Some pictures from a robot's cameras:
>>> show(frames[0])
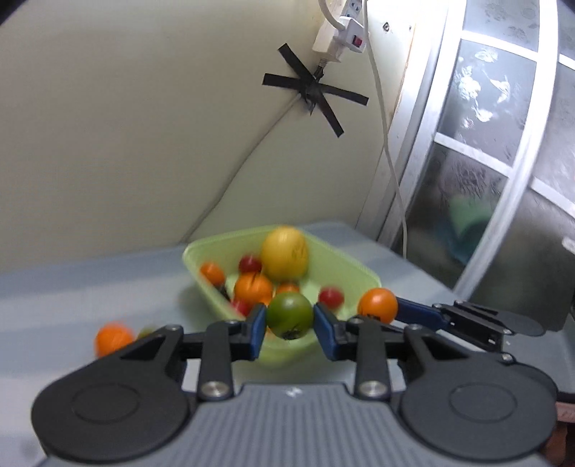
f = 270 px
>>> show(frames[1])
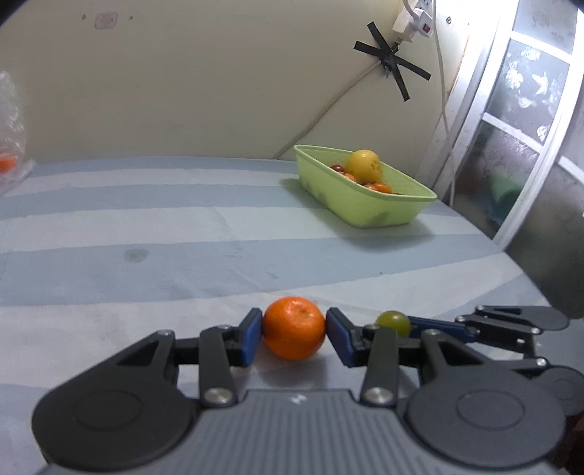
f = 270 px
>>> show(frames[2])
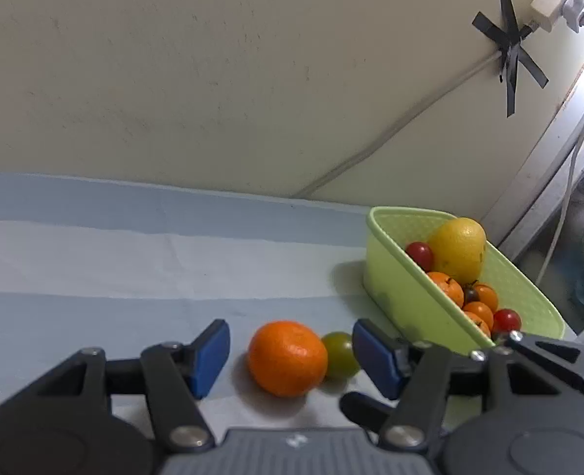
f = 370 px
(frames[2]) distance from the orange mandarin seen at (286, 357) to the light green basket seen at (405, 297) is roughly 11.3 centimetres
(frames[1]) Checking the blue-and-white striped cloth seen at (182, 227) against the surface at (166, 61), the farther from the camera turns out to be the surface at (166, 61).
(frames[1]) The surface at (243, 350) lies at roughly 10.1 centimetres from the camera.
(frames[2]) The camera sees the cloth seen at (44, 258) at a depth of 16.8 centimetres.
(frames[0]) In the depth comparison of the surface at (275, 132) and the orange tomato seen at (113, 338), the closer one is the orange tomato seen at (113, 338).
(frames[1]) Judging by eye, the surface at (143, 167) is 32.2 centimetres from the camera.
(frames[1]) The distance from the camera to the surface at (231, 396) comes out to 6.0 centimetres.
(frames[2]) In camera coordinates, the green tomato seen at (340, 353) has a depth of 18.2 centimetres.
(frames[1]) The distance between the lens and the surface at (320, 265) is 23.9 centimetres.
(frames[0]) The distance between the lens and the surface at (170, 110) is 27.4 centimetres.
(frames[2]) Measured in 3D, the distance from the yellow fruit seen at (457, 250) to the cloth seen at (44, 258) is 30.8 centimetres.
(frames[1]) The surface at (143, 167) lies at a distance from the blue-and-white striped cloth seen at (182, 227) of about 17.2 centimetres.
